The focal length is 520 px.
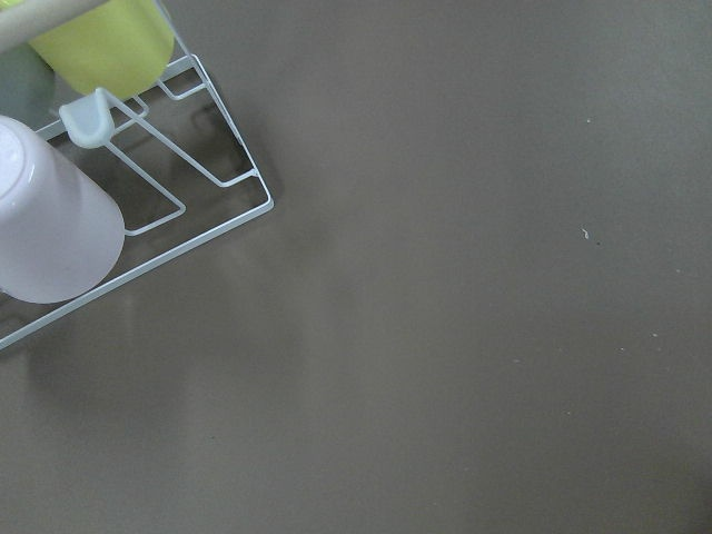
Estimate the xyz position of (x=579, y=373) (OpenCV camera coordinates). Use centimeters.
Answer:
(15.3, 7.1, 35.6)

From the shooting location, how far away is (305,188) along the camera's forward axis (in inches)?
14.91

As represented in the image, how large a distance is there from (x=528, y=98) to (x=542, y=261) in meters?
0.12

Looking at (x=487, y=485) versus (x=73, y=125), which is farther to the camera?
(x=487, y=485)

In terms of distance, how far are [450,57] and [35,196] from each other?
30.1 centimetres

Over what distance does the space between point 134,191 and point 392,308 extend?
0.21 m

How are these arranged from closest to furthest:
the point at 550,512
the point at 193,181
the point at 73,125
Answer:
the point at 73,125, the point at 550,512, the point at 193,181

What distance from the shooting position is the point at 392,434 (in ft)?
1.15

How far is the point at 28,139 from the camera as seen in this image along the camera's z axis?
0.728 ft

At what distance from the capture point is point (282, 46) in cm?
39.7

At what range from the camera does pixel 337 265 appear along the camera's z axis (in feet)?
1.21

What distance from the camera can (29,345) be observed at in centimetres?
36.3

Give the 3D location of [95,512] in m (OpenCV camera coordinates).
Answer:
(-0.175, 0.162, 0.345)

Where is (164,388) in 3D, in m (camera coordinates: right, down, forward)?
(-0.133, 0.082, 0.357)

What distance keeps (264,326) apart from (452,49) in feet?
0.82

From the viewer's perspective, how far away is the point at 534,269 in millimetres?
368

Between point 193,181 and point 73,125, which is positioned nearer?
point 73,125

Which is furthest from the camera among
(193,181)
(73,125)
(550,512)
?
(193,181)

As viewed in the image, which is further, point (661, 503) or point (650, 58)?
point (650, 58)

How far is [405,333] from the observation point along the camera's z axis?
36.2 centimetres

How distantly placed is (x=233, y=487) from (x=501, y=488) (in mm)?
179

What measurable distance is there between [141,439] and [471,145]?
31.2cm

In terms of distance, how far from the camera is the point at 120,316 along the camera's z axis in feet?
1.20
